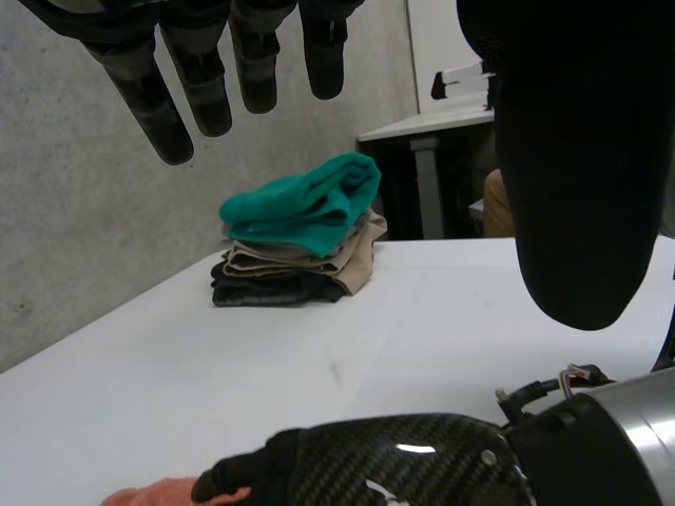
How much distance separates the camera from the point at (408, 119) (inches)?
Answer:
88.0
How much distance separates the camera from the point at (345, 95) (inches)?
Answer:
66.9
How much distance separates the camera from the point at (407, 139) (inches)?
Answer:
74.5
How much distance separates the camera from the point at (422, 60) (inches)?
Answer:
100.4
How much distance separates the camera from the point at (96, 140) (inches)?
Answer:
28.9
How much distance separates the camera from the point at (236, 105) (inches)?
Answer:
42.6
